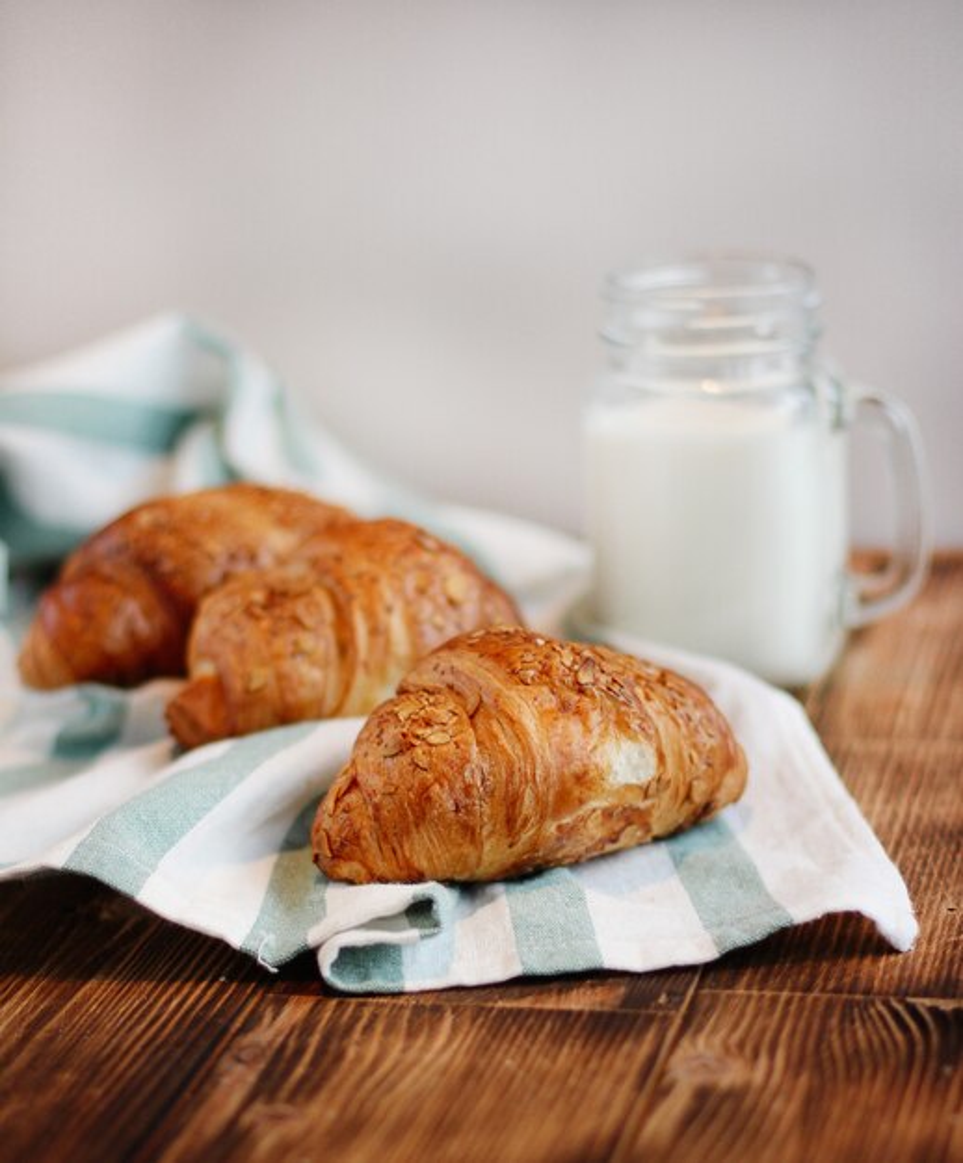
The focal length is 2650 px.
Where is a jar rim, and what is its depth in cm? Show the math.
Position in the image: (712, 279)
Edge pixels: (603, 285), (815, 277)
Span in pixels = √((815 − 603)² + (285 − 277)²) = 212 px
Physical span ≈ 7.0 cm
Depth = focal length × physical span / span in pixels = 2650 × 7.0 / 212 = 87.5 cm
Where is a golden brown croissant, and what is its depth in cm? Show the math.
Position in the image: (525, 764)
Edge pixels: (320, 805), (725, 723)
Span in pixels = √((725 − 320)² + (805 − 723)²) = 413 px
Physical span ≈ 10.5 cm
Depth = focal length × physical span / span in pixels = 2650 × 10.5 / 413 = 67.4 cm
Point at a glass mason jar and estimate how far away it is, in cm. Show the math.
Position in the image: (735, 469)
Edge pixels: (683, 261), (787, 684)
Span in pixels = √((787 − 683)² + (684 − 261)²) = 436 px
Physical span ≈ 13.9 cm
Depth = focal length × physical span / span in pixels = 2650 × 13.9 / 436 = 84.5 cm
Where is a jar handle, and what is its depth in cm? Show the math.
Position in the image: (908, 511)
Edge pixels: (889, 612), (895, 398)
Span in pixels = √((895 − 889)² + (612 − 398)²) = 214 px
Physical span ≈ 7.1 cm
Depth = focal length × physical span / span in pixels = 2650 × 7.1 / 214 = 87.9 cm
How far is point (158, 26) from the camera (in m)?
0.979
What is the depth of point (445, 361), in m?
1.003
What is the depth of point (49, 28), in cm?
98.7
